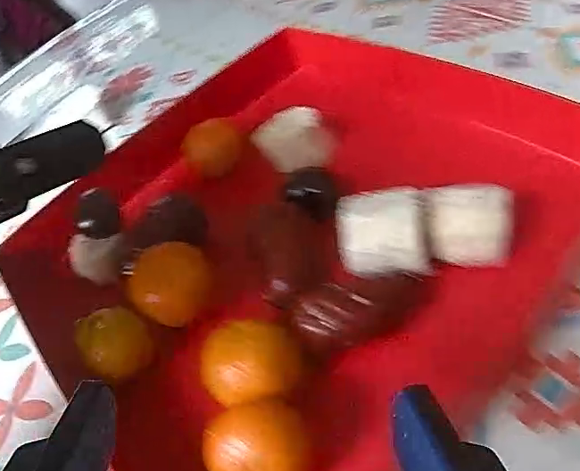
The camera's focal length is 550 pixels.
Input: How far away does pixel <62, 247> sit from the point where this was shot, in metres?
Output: around 0.296 m
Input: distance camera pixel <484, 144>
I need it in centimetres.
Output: around 25.8 cm
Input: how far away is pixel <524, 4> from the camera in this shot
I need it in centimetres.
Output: around 35.0 cm
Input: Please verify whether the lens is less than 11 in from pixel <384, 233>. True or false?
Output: true
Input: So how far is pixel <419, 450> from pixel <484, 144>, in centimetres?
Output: around 19.7 cm
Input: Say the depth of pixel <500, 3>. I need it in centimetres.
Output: around 36.0 cm
